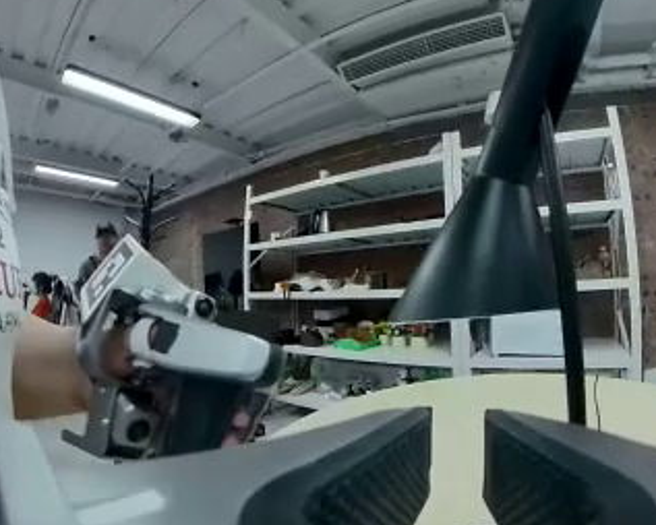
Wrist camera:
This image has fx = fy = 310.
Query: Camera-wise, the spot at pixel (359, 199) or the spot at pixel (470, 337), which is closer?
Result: the spot at pixel (470, 337)
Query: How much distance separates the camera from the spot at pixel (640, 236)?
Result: 1.36m
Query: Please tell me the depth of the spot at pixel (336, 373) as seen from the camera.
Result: 2.77m
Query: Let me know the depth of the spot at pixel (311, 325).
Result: 3.15m
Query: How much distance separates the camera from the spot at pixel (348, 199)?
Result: 2.79m
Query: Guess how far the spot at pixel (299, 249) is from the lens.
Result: 2.82m
